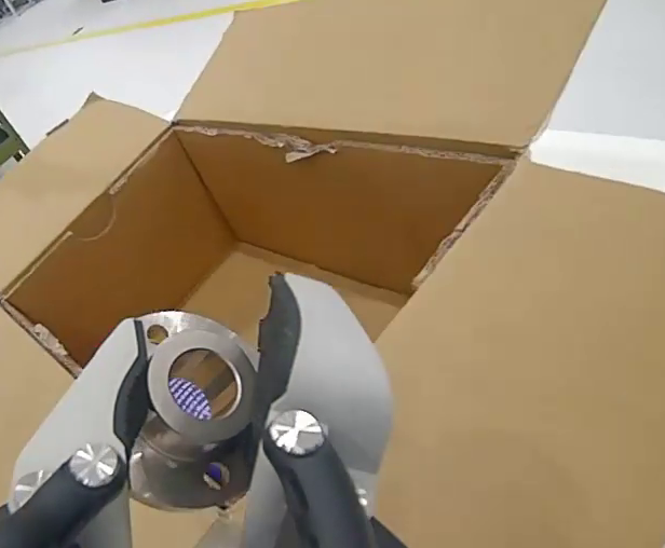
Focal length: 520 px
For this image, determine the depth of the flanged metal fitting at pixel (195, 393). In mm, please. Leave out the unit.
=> 116
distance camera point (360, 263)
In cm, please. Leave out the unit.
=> 45.8
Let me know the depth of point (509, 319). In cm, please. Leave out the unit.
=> 24.0
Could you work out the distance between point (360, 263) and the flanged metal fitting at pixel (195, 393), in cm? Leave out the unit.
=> 34.8
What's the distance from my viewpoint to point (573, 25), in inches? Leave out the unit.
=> 12.8
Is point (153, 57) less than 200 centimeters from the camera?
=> No
